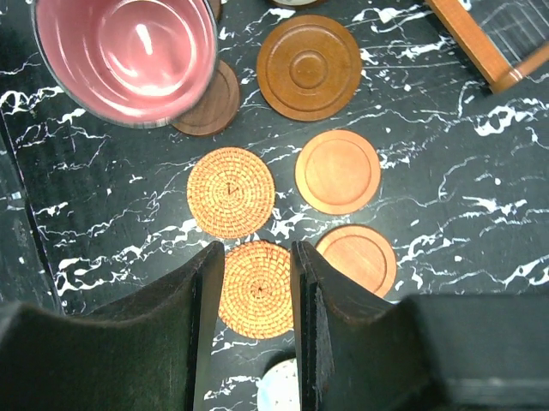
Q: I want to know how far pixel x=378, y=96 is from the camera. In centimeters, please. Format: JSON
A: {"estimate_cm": 35.6}
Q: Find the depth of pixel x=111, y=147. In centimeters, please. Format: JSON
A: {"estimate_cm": 38.0}
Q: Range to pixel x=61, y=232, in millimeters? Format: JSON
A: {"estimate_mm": 388}
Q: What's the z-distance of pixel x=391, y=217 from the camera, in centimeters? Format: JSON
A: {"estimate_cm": 35.9}
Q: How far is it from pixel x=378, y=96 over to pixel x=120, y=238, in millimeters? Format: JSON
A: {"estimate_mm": 325}
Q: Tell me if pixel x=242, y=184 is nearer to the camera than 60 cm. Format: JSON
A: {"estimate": true}
